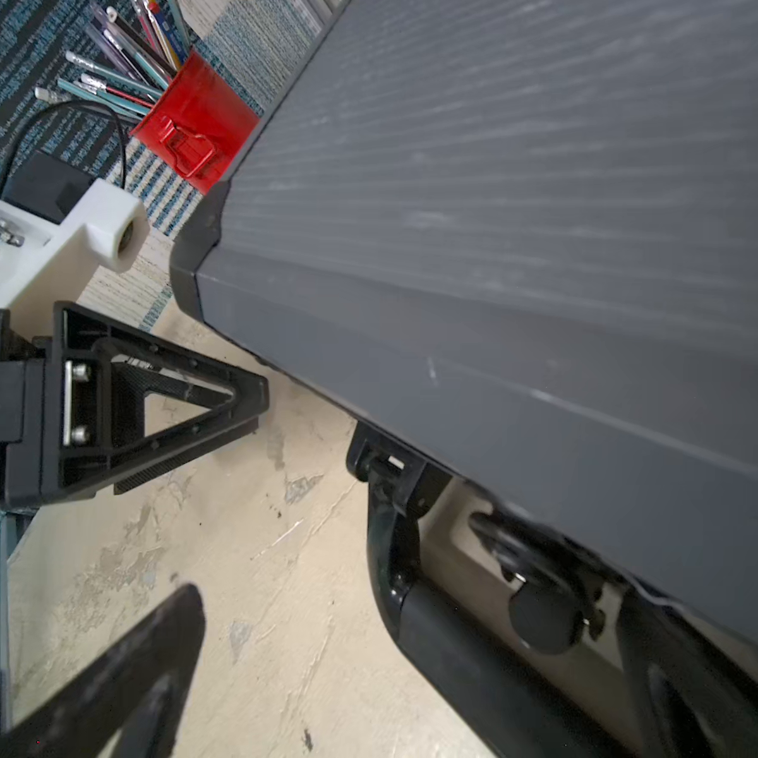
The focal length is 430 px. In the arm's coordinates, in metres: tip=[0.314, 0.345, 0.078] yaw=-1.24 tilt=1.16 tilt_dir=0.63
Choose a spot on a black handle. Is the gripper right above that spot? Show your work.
Black handle: at (445, 637)
Spot straight below the gripper: (504, 638)
Gap right in the picture ≈ -0.019 m
Gap up in the picture ≈ 0.001 m
Picture right, in the arm's axes = (cos(yaw), sin(yaw)) = (cos(-1.24), sin(-1.24)) = (0.325, -0.946)
Picture up, in the arm's axes = (-sin(yaw), cos(yaw)) = (0.946, 0.325)
Move = gap right × picture right + gap up × picture up = -0.019 × (0.325, -0.946) + 0.001 × (0.946, 0.325) = (-0.005, 0.018) m
Goal = tip + move = (0.314, 0.345) + (-0.005, 0.018) = (0.309, 0.363) m
Length of the move = √((-0.005)² + 0.018²) = 0.019 m
Lined up (within 0.02 m)? 0.019 < 0.02, so yes
